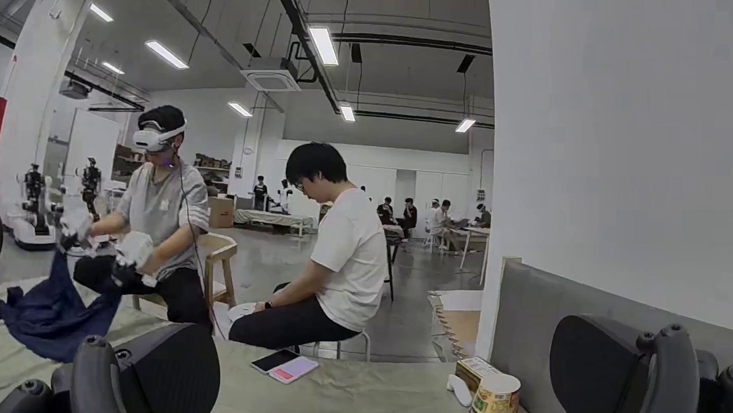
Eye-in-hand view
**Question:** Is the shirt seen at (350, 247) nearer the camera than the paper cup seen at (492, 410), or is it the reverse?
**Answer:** paper cup

